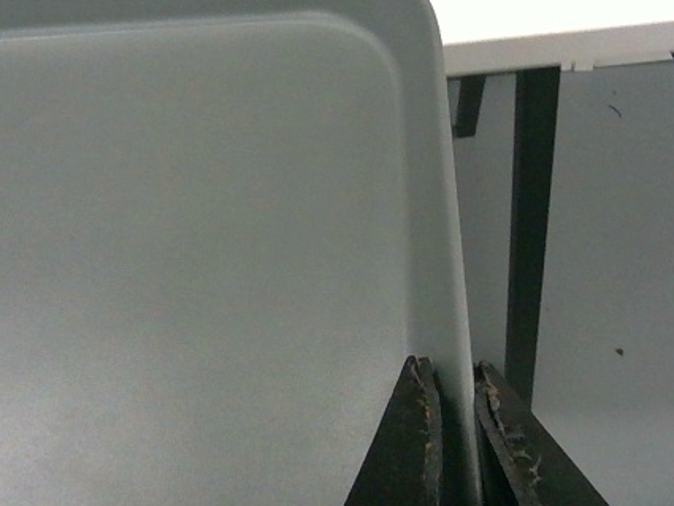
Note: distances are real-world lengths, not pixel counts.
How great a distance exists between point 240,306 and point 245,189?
0.088 ft

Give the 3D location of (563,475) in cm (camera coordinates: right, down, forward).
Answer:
(2.7, 2.6, 7.3)

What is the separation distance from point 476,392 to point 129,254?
0.239 ft

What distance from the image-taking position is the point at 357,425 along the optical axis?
0.345 feet

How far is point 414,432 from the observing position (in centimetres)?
8.1

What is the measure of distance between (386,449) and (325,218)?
59 millimetres

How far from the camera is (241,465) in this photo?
10.5 centimetres

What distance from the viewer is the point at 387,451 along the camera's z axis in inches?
3.04

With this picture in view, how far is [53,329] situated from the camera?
0.119 meters

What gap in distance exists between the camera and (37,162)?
14.0 cm

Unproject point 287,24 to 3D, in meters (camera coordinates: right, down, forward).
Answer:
(-0.012, -0.055, 0.152)

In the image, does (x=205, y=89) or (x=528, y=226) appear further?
(x=528, y=226)

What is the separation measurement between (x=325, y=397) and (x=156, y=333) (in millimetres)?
33

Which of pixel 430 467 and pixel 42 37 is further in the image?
pixel 42 37

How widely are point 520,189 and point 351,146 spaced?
0.547 meters

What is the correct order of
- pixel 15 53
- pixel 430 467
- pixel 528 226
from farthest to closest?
pixel 528 226, pixel 15 53, pixel 430 467

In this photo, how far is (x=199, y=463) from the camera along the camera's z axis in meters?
0.105

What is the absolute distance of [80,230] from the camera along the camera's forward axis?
13.0 centimetres

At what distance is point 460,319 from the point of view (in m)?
0.091

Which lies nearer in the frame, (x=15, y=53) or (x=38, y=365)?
(x=38, y=365)

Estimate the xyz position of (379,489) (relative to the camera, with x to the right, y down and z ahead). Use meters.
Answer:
(0.005, 0.027, 0.072)

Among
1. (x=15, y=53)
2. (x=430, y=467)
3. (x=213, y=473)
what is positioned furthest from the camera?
(x=15, y=53)

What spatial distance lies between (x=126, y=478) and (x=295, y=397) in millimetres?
29
